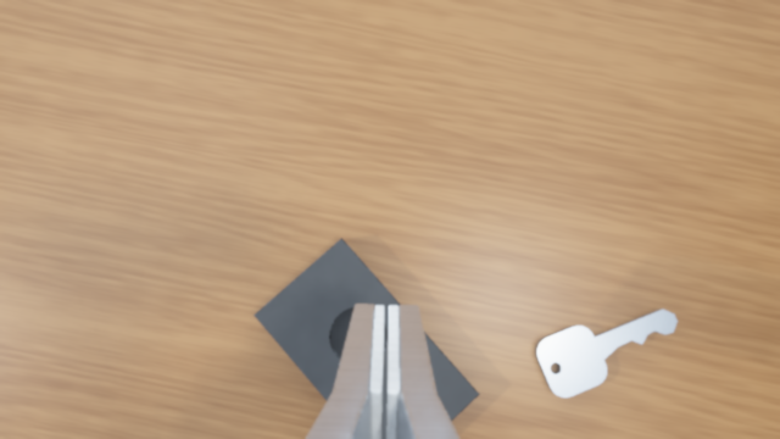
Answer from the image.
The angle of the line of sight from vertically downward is 7°.
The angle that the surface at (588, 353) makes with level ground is 0°.
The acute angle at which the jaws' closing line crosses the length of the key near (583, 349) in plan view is 23°.
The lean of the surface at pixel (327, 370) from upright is 90°.
